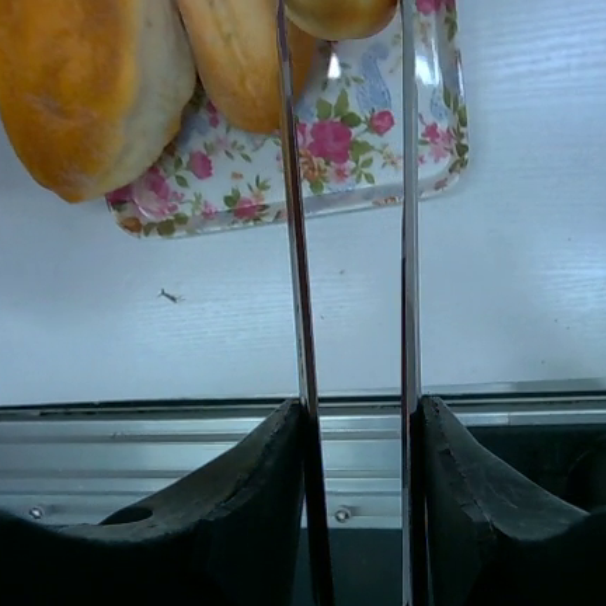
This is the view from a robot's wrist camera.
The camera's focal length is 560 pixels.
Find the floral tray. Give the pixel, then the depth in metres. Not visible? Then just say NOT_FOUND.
<355, 155>, 0.311 meters
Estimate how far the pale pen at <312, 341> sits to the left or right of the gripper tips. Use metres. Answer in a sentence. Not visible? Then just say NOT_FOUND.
NOT_FOUND
